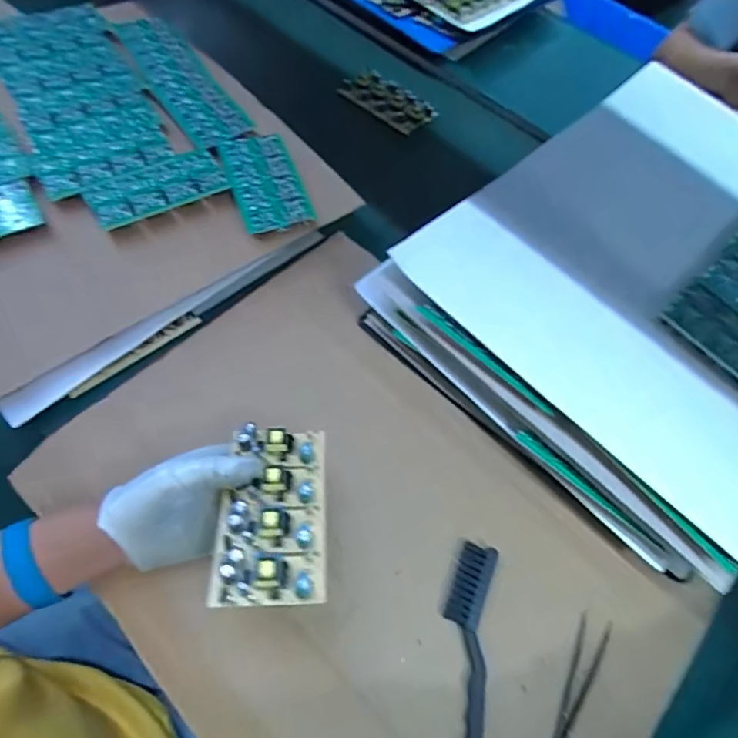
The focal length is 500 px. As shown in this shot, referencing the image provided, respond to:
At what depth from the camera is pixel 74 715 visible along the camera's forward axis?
380 mm

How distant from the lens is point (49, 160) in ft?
1.791

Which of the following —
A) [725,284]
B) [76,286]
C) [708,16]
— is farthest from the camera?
[708,16]

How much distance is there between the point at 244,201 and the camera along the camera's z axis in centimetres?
54.5

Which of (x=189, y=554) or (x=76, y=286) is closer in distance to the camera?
(x=189, y=554)

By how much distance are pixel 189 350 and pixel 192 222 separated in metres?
0.140

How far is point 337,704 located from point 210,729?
0.093m

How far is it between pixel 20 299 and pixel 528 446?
525mm

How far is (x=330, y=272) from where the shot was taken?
21.74 inches

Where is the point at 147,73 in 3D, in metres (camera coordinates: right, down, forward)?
(-0.279, -0.372, 0.636)

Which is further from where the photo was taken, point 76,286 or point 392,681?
point 76,286

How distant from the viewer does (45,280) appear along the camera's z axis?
0.517 metres

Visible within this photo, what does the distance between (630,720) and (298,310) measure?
45.5cm

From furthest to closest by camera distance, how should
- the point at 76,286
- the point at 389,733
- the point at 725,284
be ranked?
the point at 76,286 → the point at 725,284 → the point at 389,733

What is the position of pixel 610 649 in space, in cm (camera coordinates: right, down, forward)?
(19.1, 22.3, 40.0)

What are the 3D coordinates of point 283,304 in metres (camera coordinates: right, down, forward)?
(-0.093, -0.069, 0.544)

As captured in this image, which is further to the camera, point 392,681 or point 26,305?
point 26,305

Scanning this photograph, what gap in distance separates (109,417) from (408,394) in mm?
287

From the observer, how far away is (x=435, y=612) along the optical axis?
0.404 m

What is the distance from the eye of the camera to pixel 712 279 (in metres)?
0.456

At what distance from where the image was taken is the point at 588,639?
401 millimetres

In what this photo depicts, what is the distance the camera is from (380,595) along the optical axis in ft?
1.365

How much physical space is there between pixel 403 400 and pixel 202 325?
226 millimetres
